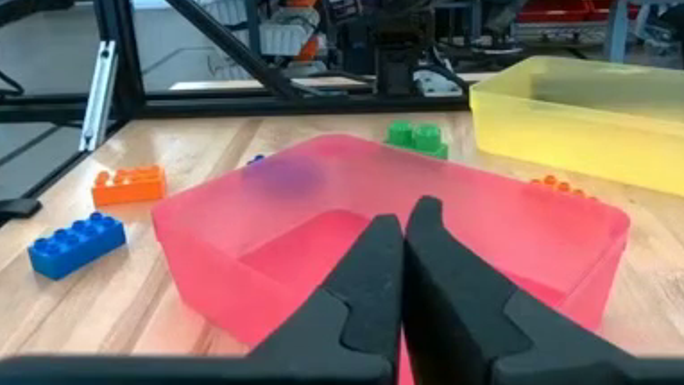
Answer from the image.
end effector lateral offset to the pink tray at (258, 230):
7.5 centimeters left
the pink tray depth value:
45.4 centimeters
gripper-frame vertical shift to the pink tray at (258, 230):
17.2 centimeters down
